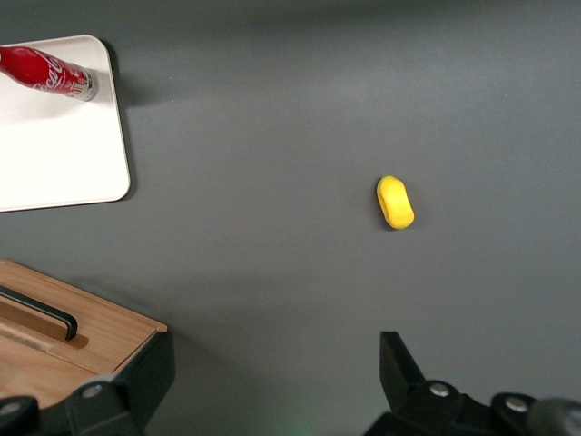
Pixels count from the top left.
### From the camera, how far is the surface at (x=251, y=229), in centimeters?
58.8 centimeters

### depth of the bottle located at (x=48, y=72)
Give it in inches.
17.9 inches

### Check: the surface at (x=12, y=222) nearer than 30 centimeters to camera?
No

